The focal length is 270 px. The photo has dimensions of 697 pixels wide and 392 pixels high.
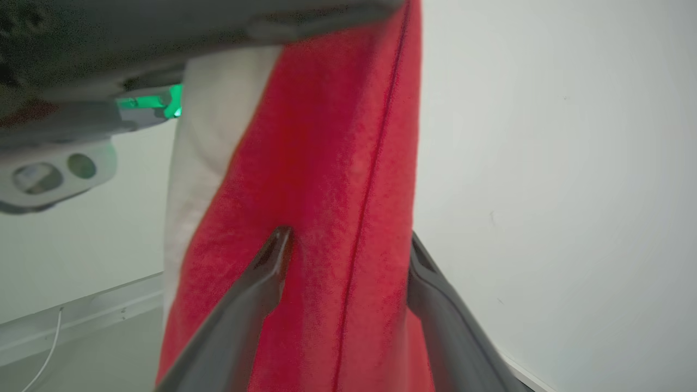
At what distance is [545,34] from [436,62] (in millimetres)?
181

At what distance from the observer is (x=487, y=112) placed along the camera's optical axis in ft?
1.550

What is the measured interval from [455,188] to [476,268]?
16.7cm

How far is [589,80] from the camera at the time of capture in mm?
369

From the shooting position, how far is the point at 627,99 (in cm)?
34.7

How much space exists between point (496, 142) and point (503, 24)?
207mm

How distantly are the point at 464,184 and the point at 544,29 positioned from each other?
27.9 centimetres

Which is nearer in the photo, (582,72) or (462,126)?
(582,72)

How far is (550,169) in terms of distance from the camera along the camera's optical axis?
41.2 centimetres

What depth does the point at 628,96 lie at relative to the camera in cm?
34.5

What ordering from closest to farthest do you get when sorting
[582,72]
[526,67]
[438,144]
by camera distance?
[582,72] → [526,67] → [438,144]

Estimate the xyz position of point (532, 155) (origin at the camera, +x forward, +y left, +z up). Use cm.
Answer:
(42.8, -31.2, 10.3)

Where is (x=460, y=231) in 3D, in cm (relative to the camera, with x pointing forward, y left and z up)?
(53.2, -23.3, -2.8)

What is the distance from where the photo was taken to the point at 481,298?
0.534m

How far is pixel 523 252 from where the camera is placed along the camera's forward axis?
46.4 centimetres

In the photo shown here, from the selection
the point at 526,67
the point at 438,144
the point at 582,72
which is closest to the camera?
the point at 582,72

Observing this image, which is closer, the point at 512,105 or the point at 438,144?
the point at 512,105

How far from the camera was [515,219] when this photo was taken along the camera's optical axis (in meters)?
0.463

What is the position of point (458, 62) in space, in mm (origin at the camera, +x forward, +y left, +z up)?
(492, -215, 295)

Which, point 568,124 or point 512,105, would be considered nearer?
point 568,124

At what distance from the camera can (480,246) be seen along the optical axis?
513mm

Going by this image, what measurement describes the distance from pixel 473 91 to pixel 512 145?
12.8 cm

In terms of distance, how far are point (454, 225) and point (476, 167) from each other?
0.121m
